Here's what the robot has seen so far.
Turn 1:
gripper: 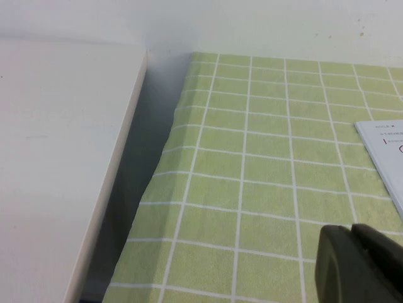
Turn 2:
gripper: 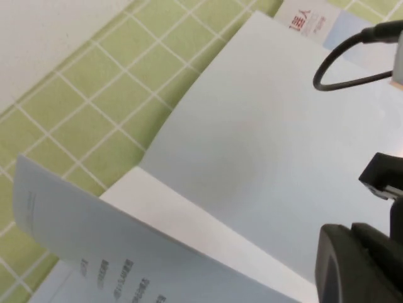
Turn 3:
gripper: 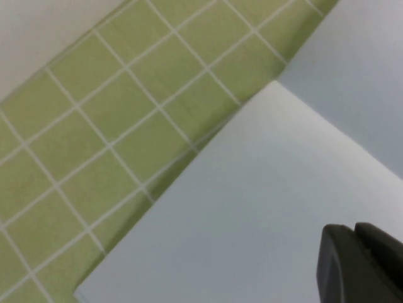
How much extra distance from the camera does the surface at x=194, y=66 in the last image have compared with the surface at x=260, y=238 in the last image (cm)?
5 cm
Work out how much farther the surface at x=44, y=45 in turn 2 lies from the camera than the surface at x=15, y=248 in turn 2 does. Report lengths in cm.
5 cm
